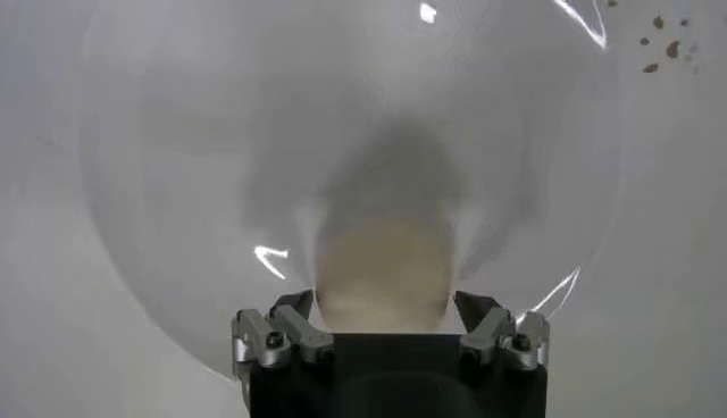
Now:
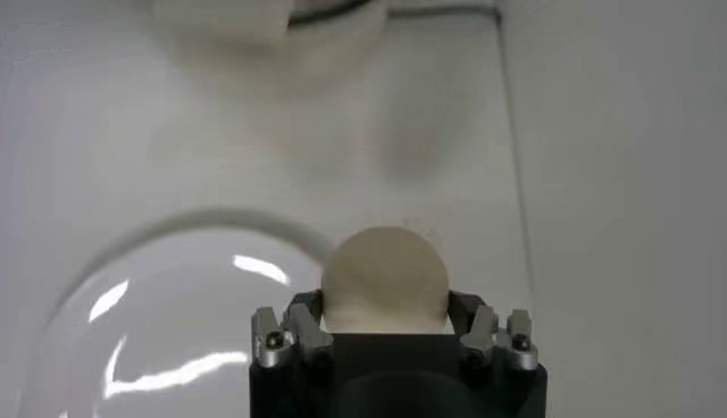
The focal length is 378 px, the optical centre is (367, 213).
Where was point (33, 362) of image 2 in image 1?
[95, 116]
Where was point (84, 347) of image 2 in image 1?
[161, 109]
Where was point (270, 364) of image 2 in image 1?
on the gripper
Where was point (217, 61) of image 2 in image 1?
out of view
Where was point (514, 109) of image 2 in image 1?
out of view
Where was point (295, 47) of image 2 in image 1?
out of view
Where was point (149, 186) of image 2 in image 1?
out of view
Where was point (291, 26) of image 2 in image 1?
out of view
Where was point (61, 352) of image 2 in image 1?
[131, 110]
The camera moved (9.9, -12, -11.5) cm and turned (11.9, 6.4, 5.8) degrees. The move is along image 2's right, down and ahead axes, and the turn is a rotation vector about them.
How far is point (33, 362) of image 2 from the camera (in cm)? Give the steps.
Match in image 1: (95, 116)
Lens distortion: small
Corrected for the turn = (95, 116) rotated by (-11.9, -6.4, -5.8) degrees = (28, 223)
Shift in y = 223 − 362 = -139 px
Pixels from centre = 223 − 213 = 10 px
Depth = (focal length × move down − pixels from centre × move ahead) ÷ shift = (378 × (-12) − 10 × (-11.5)) ÷ (-139) = (-4536 − (-115)) ÷ (-139) = -4421 ÷ (-139) = 31.8 cm
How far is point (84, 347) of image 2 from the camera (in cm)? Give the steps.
Match in image 1: (161, 109)
Lens distortion: small
Corrected for the turn = (161, 109) rotated by (-11.9, -6.4, -5.8) degrees = (104, 210)
Shift in y = 210 − 347 = -137 px
Pixels from centre = 210 − 213 = -3 px
Depth = (focal length × move down − pixels from centre × move ahead) ÷ shift = (378 × (-12) − (-3) × (-11.5)) ÷ (-137) = (-4536 − 34.5) ÷ (-137) = -4570.5 ÷ (-137) = 33.4 cm
